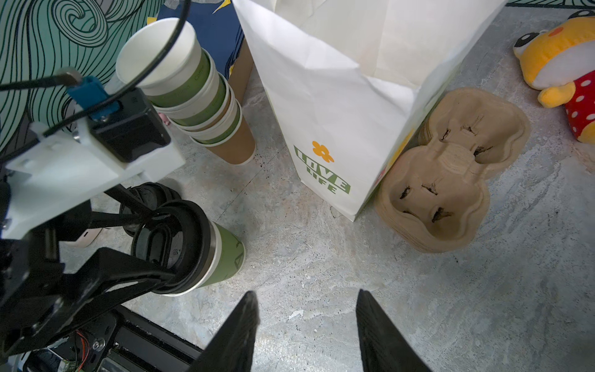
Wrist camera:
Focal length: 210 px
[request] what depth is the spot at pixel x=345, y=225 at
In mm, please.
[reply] 323 mm.
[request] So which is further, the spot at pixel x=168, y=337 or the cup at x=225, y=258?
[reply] The spot at pixel x=168, y=337.
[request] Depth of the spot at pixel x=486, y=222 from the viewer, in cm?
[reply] 29.5 cm.
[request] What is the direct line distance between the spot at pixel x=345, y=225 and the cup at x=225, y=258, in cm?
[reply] 17.5 cm.
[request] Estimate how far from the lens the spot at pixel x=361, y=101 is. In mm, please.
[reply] 99 mm.
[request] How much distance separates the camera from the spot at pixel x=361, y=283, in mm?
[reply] 293 mm.
